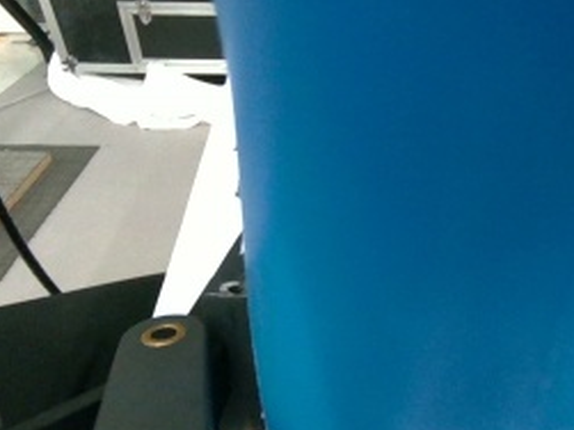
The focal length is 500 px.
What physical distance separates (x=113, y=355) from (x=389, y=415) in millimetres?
351

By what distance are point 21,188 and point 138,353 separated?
176.8 cm

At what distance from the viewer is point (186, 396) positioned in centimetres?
6.8

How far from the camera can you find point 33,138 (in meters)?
1.949

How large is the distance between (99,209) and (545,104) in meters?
1.636

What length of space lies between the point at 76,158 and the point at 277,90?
1.910 meters

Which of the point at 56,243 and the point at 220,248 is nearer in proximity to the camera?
the point at 220,248

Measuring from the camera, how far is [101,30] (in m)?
2.063

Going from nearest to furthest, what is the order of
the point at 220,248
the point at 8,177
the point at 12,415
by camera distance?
the point at 220,248, the point at 12,415, the point at 8,177

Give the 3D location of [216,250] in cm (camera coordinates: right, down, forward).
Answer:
(-3.6, 1.9, 26.8)

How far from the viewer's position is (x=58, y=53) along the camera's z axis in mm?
2168

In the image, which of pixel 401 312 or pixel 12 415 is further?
pixel 12 415

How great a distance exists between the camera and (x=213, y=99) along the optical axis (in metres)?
2.000

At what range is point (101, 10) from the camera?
6.589ft

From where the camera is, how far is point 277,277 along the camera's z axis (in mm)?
58

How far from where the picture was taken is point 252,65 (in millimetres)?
47

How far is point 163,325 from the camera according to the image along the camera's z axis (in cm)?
8.5

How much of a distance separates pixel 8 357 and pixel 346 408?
1.191 ft

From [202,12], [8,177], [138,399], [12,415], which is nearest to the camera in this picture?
[138,399]

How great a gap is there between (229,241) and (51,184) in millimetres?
1596

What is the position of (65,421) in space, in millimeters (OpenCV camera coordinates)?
(-30, 29, 73)

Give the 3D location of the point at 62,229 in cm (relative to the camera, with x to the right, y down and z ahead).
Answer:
(-62.0, 4.3, 150.3)

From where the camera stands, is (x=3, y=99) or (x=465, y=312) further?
(x=3, y=99)
